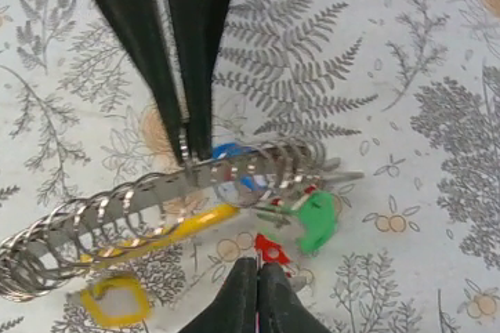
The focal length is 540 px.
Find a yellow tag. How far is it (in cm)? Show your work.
Position in the image: (95, 292)
Opposite edges: (91, 315), (143, 289)
Span in pixels = √((143 − 91)² + (315 − 289)²) = 58 px
Actual span ≈ 2.8 cm
Depth = focal length × actual span / span in pixels = 540 × 2.8 / 58 = 26.1 cm
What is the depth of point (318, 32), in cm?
33.6
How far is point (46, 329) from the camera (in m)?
0.260
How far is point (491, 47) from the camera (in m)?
0.337
